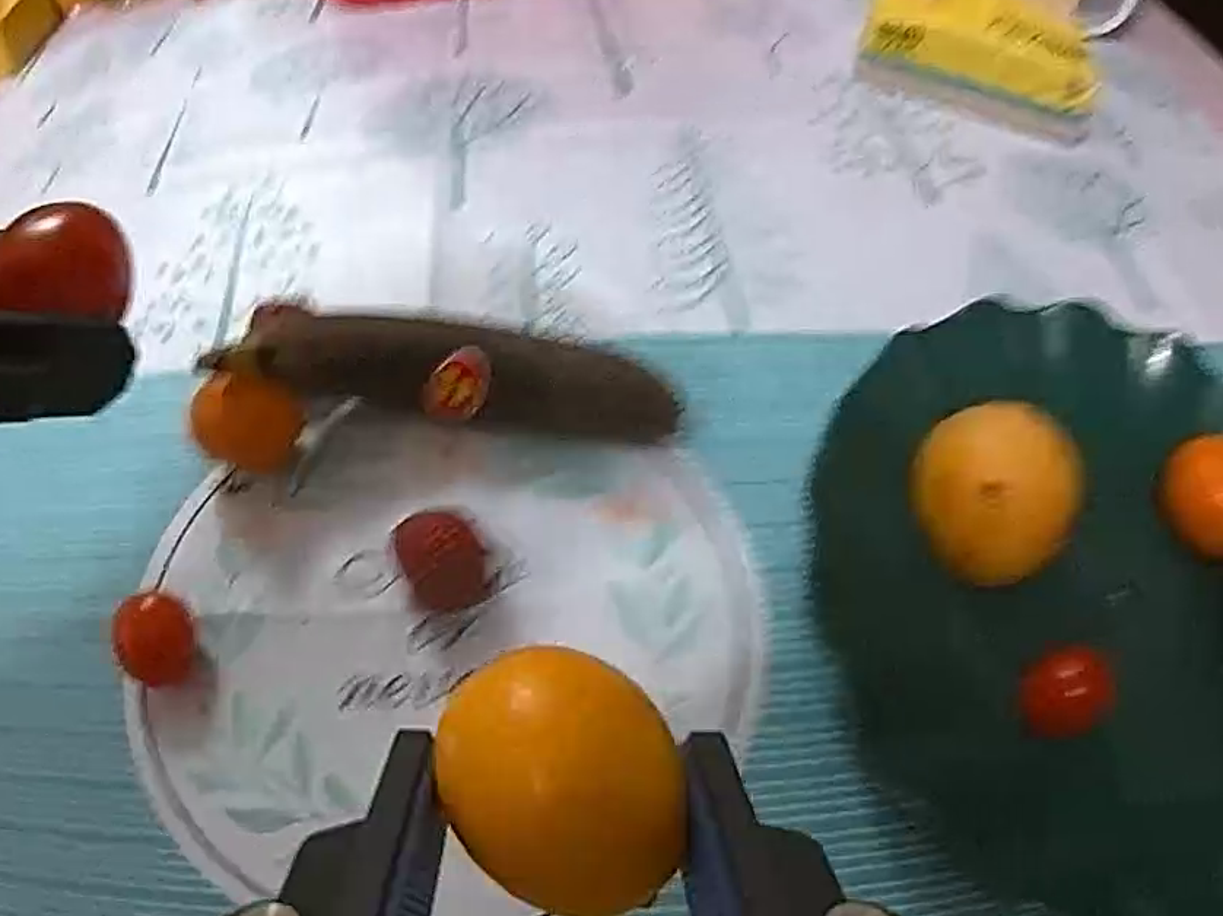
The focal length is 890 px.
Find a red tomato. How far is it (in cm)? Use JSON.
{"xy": [63, 260], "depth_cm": 12.8}
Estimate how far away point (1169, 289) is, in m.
0.348
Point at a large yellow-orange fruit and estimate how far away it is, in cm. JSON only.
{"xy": [996, 471], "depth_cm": 23.5}
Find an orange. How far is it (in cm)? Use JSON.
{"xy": [558, 773], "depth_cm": 10.3}
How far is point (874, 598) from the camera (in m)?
0.252
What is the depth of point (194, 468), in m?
0.307
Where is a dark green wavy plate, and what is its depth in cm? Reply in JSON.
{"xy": [1191, 820], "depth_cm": 21.3}
